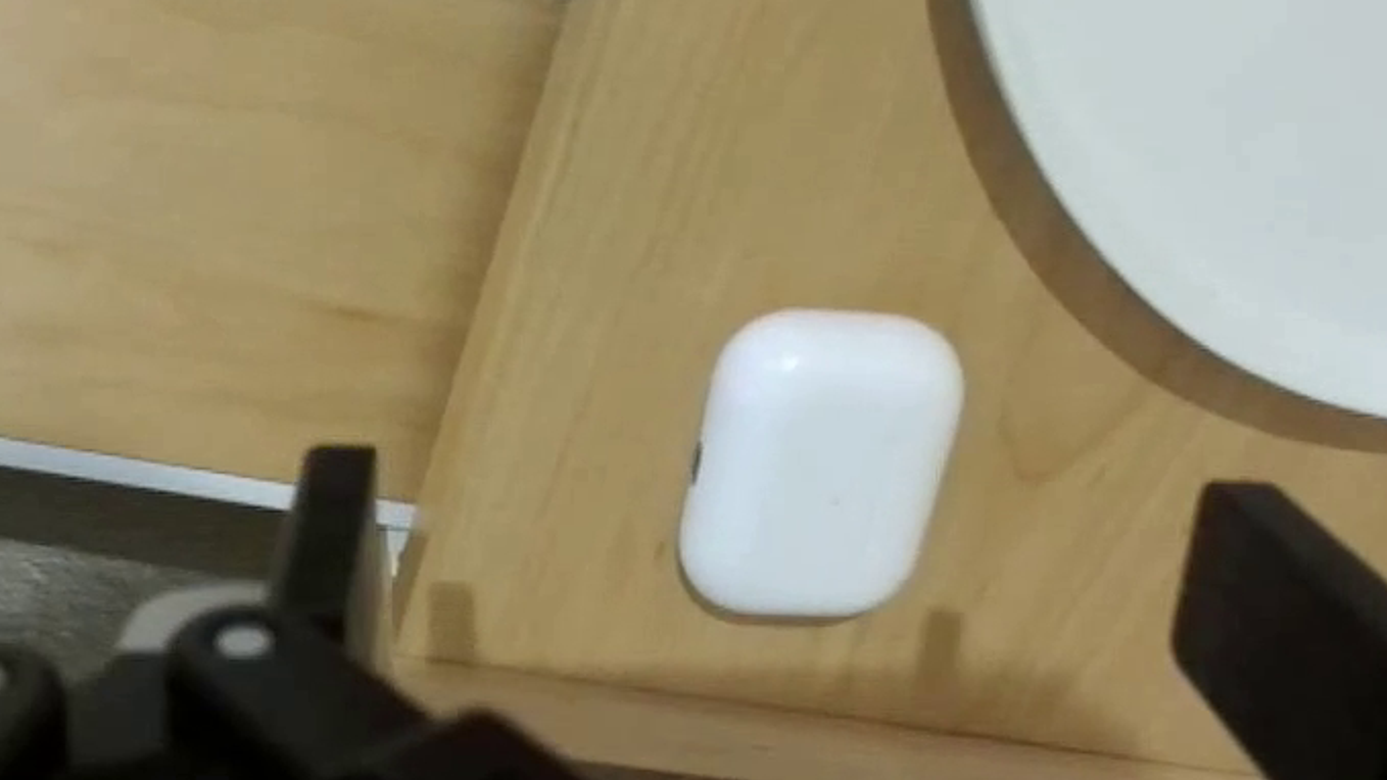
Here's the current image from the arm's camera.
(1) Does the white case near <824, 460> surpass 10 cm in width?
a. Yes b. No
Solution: b
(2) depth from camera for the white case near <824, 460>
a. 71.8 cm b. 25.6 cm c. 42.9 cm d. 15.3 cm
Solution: b
